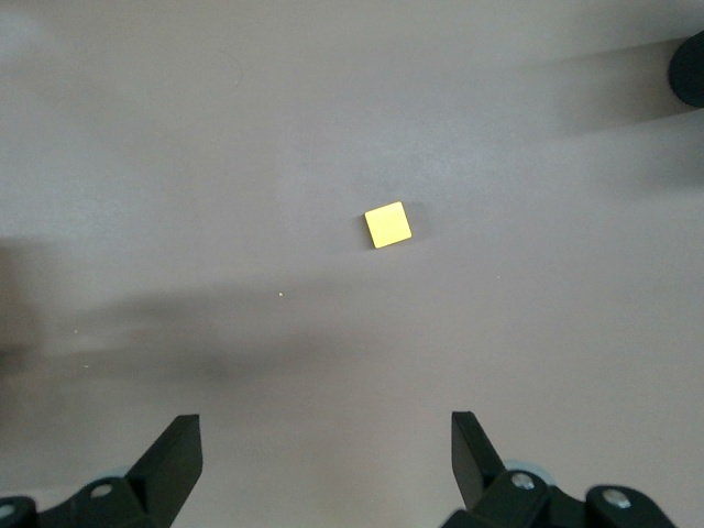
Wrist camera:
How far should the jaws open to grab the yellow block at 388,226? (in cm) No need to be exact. 5 centimetres
